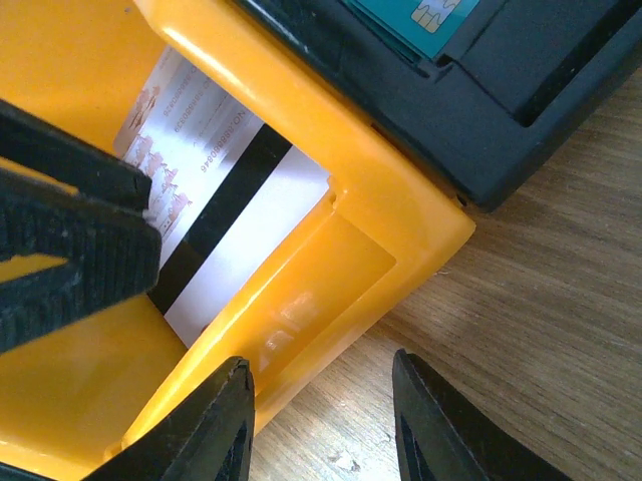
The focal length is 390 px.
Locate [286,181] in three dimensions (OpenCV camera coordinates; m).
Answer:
(-0.011, -0.019, 0.122)

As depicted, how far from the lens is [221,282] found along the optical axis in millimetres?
136

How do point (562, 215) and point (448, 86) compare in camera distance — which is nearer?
point (448, 86)

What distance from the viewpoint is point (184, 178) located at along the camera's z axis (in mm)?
149

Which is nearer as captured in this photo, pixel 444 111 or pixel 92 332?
pixel 444 111

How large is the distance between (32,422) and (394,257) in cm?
10.6

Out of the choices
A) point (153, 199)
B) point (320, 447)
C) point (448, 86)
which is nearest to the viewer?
point (448, 86)

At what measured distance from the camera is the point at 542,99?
67mm

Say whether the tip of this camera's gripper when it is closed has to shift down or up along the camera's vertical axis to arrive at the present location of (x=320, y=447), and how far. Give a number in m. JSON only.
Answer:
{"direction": "down", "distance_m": 0.032}

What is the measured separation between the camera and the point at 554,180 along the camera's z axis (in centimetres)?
9.4

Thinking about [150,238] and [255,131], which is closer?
[150,238]

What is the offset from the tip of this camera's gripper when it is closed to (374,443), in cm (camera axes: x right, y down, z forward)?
(1.5, 2.5, 1.7)

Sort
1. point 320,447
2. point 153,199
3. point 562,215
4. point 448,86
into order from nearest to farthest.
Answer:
point 448,86 → point 562,215 → point 320,447 → point 153,199

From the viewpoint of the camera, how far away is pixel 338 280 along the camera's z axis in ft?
0.267

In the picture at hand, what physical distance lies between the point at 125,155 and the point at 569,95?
0.560 ft

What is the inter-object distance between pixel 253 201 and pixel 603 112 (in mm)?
97

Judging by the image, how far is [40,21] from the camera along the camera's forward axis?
140mm

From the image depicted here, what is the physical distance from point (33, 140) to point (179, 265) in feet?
0.234

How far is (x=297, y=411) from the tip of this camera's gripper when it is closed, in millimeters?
42

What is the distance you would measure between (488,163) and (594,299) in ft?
0.144

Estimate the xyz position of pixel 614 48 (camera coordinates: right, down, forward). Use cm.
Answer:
(4.7, -3.1, 6.3)

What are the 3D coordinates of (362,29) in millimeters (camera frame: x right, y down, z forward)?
(7, -36, 66)

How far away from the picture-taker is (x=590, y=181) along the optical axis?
9.0 centimetres

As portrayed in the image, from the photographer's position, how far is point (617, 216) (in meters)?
0.086

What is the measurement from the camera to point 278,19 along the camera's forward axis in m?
0.065

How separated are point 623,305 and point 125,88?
0.190 metres

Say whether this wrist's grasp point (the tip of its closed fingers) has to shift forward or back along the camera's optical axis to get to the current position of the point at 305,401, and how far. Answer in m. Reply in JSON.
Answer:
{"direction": "forward", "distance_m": 0.033}
